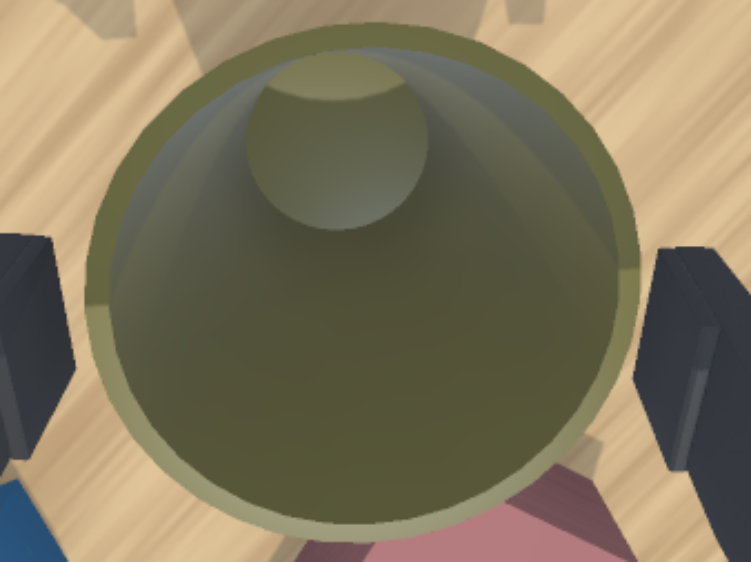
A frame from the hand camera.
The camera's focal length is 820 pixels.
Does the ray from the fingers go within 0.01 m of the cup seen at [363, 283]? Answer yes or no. no
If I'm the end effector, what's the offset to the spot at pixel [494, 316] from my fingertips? right 0.023 m; down 0.018 m; forward 0.023 m
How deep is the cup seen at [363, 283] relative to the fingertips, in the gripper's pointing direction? 0.055 m
